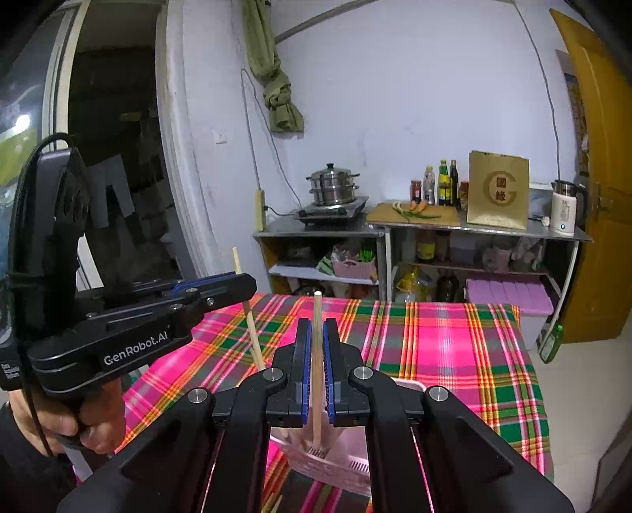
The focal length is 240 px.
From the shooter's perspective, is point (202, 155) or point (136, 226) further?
point (136, 226)

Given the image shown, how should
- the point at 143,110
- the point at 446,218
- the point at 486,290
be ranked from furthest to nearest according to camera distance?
1. the point at 143,110
2. the point at 486,290
3. the point at 446,218

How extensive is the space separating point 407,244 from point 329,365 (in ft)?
4.515

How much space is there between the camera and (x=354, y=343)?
45.7 centimetres

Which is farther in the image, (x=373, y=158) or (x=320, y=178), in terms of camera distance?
(x=373, y=158)

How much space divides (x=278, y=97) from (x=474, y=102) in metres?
1.192

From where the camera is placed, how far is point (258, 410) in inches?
2.43

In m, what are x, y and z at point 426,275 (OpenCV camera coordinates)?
(0.710, 0.066, 1.423)

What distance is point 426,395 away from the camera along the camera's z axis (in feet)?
0.212

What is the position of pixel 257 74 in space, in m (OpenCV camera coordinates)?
(-0.355, -1.190, 1.143)

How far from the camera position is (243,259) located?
1329 mm

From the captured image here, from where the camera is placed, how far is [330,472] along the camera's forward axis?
18.8 cm

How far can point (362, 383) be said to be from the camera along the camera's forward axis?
2.93 inches

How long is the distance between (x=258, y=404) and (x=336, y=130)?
1585mm

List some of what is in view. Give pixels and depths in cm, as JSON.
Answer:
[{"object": "pink holder", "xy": [348, 470], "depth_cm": 15.8}]

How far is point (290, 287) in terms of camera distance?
5.462 feet

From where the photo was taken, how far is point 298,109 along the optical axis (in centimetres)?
139.5

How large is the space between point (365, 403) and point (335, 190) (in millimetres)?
1244
